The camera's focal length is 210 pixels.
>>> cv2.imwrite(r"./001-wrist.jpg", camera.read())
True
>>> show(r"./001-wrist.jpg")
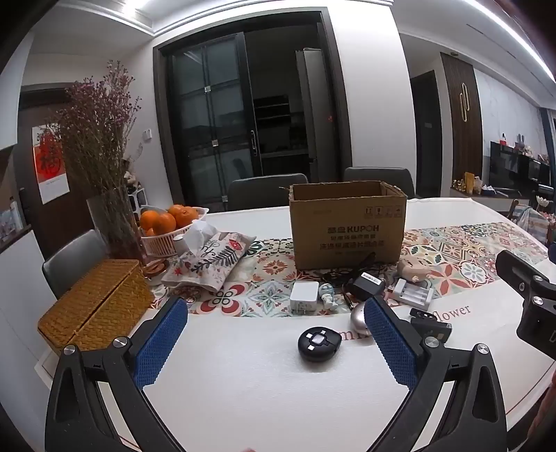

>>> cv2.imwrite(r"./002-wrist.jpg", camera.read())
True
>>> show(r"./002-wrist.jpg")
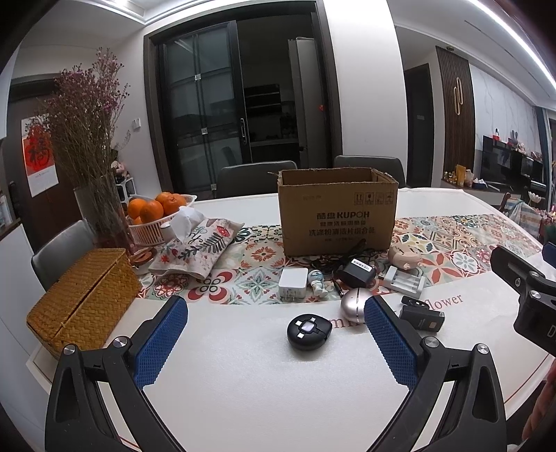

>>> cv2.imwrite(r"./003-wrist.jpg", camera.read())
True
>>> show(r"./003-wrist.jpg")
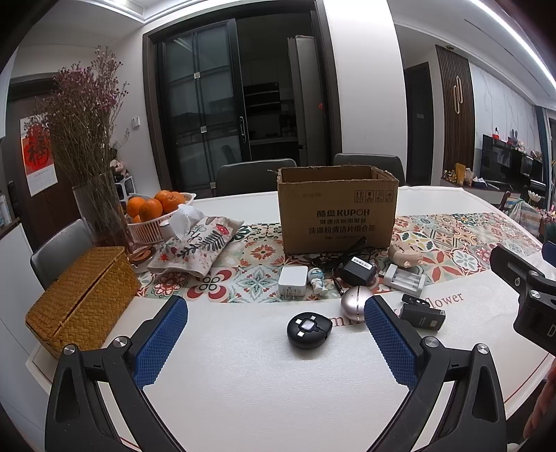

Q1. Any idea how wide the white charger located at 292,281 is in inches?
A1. 1.8

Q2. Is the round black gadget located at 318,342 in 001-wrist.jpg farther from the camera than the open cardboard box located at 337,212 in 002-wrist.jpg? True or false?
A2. False.

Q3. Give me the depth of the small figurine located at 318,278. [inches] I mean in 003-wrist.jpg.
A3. 13.3

